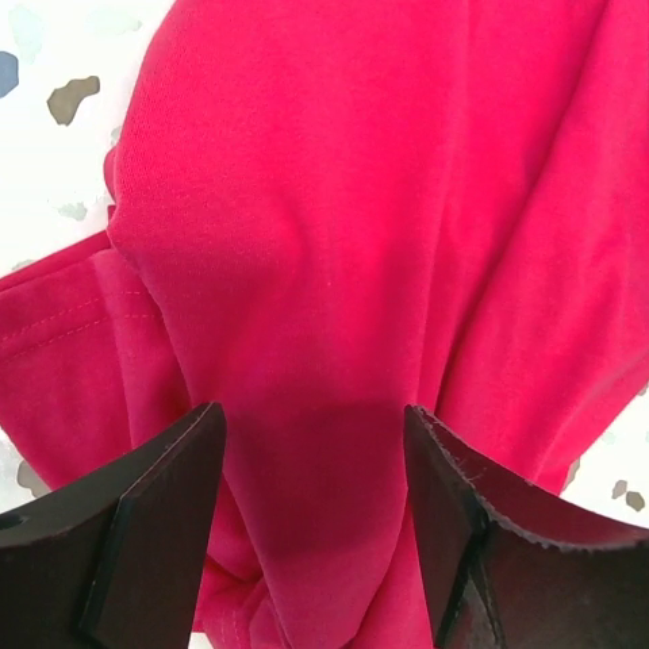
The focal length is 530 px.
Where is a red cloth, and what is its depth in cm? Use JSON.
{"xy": [414, 204], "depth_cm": 17.7}
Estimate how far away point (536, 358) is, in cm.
19.6
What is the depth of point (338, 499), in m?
0.17
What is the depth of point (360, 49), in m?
0.17
